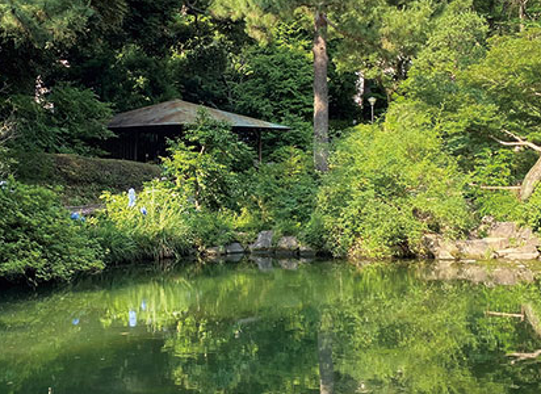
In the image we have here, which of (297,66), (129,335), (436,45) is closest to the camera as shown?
(129,335)

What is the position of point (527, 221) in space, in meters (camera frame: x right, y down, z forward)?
(4.09, 0.35, 12.59)

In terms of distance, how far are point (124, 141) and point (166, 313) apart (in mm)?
12283

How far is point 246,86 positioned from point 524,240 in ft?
37.5

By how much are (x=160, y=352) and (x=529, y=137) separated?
959 centimetres

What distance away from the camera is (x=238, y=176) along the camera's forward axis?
14420 millimetres

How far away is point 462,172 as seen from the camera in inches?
543

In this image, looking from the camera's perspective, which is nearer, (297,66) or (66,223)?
(66,223)

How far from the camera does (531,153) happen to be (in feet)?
47.4

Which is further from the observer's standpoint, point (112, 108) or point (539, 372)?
point (112, 108)

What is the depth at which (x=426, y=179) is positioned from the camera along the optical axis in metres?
13.0

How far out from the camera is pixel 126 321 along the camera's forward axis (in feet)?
24.8

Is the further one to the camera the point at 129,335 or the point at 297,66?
the point at 297,66

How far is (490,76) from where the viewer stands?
1329cm

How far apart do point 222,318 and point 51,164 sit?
7081mm

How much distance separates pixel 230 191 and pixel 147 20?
6.83m

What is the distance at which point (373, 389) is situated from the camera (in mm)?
5168

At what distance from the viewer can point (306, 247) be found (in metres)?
13.6

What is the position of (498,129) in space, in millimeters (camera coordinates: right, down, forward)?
(4142, -1283, 14123)

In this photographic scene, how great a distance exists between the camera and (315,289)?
9.81 meters

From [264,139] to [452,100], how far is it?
747cm

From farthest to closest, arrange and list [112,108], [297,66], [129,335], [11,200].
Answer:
[297,66], [112,108], [11,200], [129,335]

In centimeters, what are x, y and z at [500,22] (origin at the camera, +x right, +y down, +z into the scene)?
(595, -458, 1976)
